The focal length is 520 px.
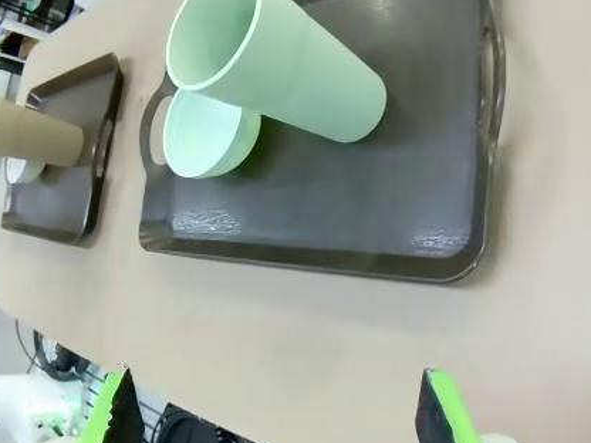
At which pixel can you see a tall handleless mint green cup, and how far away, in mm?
[279, 56], 295 mm

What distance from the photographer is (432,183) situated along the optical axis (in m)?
0.367

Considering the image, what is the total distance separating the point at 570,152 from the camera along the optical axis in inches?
12.02

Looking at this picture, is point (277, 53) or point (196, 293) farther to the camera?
point (196, 293)

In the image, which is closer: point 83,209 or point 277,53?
point 277,53

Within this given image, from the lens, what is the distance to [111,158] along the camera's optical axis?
673 mm

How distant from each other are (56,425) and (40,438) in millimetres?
44

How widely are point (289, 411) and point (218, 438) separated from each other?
0.276m

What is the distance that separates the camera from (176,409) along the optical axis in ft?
2.328

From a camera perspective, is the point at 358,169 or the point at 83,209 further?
the point at 83,209

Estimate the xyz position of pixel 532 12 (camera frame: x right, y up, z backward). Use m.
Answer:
(0.175, 0.154, -0.331)

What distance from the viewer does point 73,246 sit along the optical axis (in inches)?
27.91

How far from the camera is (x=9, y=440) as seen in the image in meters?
2.889

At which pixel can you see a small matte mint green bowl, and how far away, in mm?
(210, 137), 473 mm

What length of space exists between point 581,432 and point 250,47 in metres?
0.306

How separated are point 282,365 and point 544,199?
0.832 ft

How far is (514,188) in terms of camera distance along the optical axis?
12.91 inches

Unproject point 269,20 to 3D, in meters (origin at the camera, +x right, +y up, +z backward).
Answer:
(-0.014, 0.115, -0.279)

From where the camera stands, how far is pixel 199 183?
535mm
